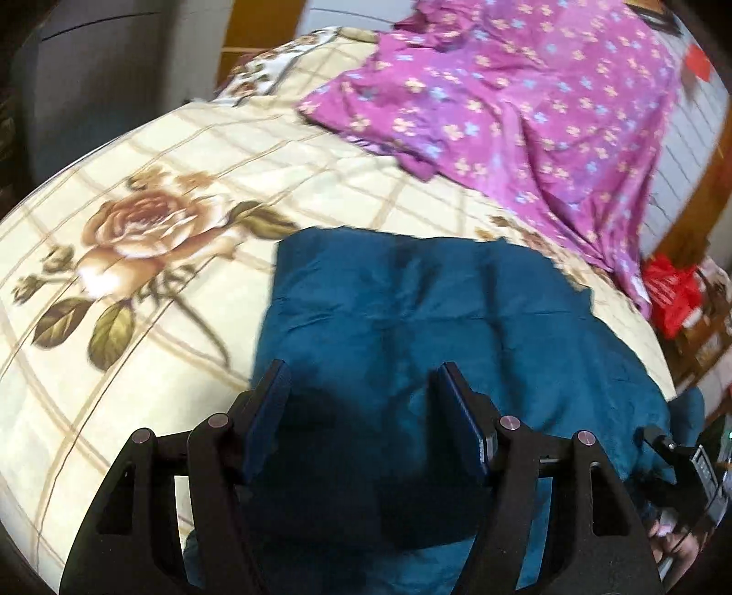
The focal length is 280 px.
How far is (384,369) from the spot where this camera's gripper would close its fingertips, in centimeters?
1.2

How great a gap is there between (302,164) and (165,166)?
0.628 ft

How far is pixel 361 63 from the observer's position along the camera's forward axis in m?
0.55

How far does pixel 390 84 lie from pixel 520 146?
1.445 feet

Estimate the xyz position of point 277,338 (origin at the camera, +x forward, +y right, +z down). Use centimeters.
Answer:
(13.7, -4.3, 2.0)

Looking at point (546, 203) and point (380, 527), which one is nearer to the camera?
point (380, 527)

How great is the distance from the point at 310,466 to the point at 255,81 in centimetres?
80.6

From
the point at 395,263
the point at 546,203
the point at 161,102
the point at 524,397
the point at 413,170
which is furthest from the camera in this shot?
the point at 161,102

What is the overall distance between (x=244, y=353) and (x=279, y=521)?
0.11 m

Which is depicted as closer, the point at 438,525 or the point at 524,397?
the point at 438,525

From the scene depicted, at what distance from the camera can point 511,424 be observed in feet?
0.23

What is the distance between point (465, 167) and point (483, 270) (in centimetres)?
45.3

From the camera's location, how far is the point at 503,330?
159 millimetres

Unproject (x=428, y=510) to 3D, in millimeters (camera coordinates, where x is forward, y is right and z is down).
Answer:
(88, 27, 85)

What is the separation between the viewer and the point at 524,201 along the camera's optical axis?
0.68 metres

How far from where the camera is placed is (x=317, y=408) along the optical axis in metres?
0.12

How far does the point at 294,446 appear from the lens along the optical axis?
0.10 m

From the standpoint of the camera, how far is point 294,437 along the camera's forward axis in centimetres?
10.7

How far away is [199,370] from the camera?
0.15 metres

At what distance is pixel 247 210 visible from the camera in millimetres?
262

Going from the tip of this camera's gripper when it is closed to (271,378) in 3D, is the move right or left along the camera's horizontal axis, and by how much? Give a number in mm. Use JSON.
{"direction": "left", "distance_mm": 34}

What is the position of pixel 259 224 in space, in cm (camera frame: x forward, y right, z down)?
(25.3, -9.9, -7.3)

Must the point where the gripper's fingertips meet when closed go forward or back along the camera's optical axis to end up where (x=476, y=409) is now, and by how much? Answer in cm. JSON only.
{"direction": "back", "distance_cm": 4.9}

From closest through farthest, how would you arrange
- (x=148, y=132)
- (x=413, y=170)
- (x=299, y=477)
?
(x=299, y=477) → (x=148, y=132) → (x=413, y=170)

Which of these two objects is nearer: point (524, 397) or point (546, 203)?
point (524, 397)

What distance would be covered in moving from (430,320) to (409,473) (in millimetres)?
87

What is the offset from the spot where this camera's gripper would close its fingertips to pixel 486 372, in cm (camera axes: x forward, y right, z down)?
(0.8, 6.7, 0.4)
